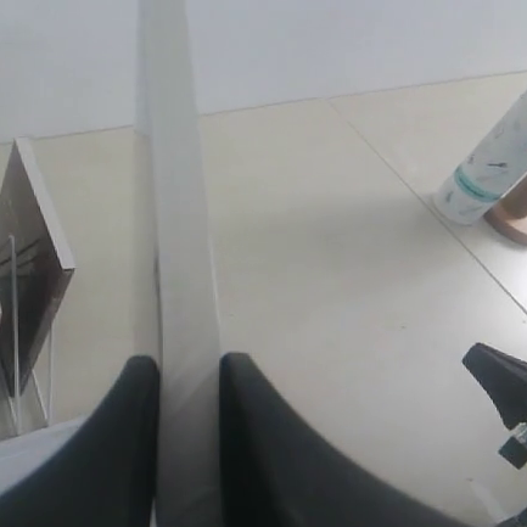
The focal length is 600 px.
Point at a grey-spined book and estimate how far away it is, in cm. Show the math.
Position in the image: (26, 216)
Edge pixels: (19, 139), (40, 348)
Size in pixels = √((40 - 19)² + (348 - 139)²) = 210 px
True size ≈ 18.4 cm
Depth = focal length · true size / size in pixels = 600 · 18.4 / 210 = 52.6 cm
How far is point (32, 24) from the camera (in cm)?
69.4
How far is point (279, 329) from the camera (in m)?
0.74
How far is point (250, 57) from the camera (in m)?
0.92
